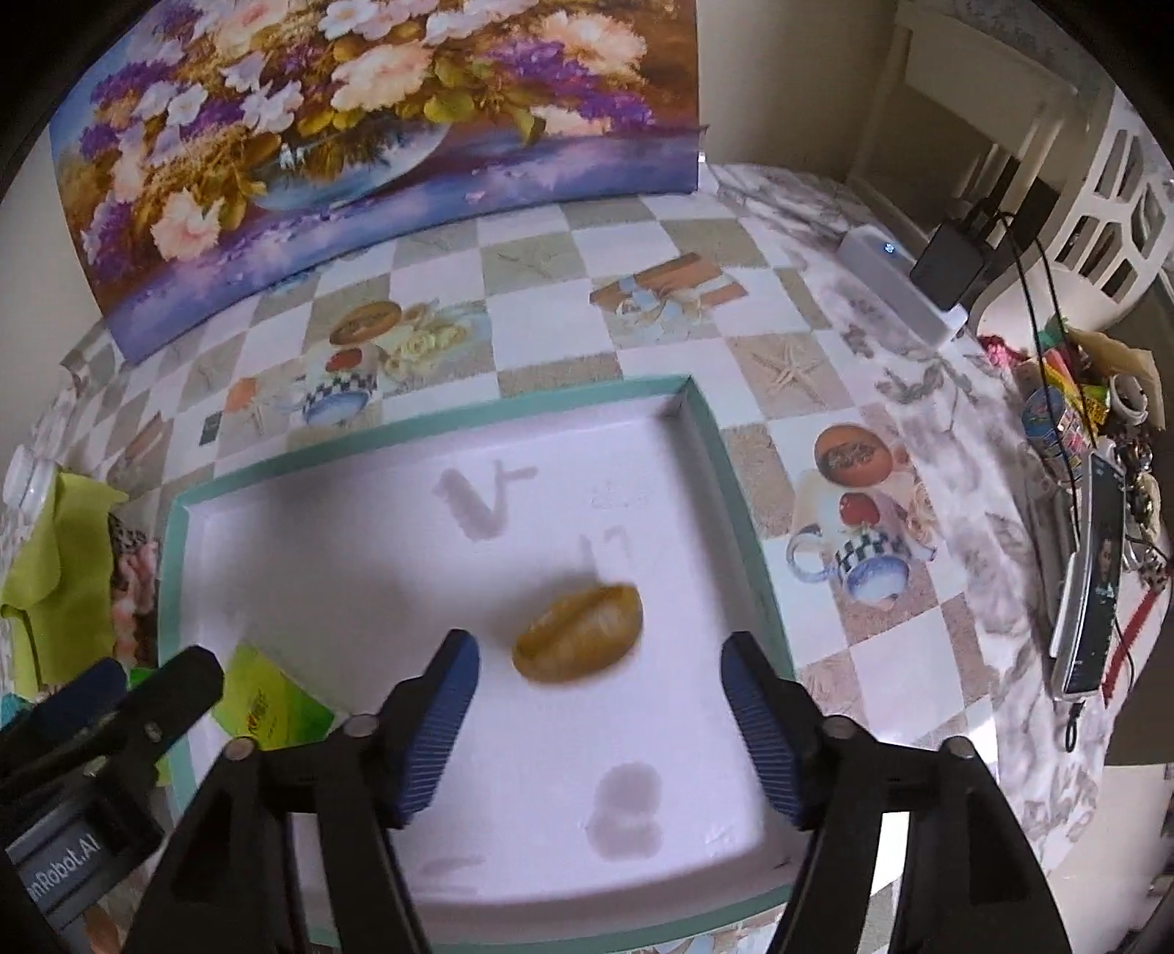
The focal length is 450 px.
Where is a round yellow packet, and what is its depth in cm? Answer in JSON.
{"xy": [580, 642], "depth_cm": 14.5}
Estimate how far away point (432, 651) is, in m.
0.180
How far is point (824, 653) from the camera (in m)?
0.182
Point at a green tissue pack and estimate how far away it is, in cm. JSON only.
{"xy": [268, 706], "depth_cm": 14.3}
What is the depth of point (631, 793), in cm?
15.9
